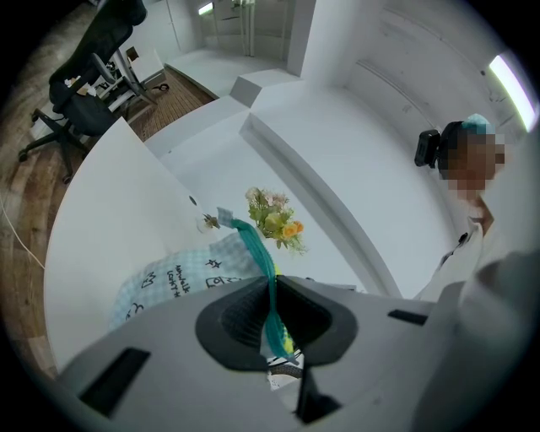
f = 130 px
Q: What is the true 3D distance from pixel [268, 126] to pixel [296, 151]?
A: ~31.8 cm
Q: What is the true 3D distance from pixel [278, 105] to pixel [361, 271]?
A: ~150.9 cm
Q: What is the true 3D distance from pixel [207, 296] to pixel [204, 110]?
A: ~140.7 cm
Q: How much extra depth does pixel [268, 126] have over pixel [361, 271]?
A: ~14.5 cm
Q: please estimate depth for pixel [296, 151]
A: ~80.0 cm
Q: Camera distance of pixel [204, 110]?
A: ~89.6 cm
Q: How far into the scene is pixel [207, 296], counting from the camera?
A: ~6.7 cm
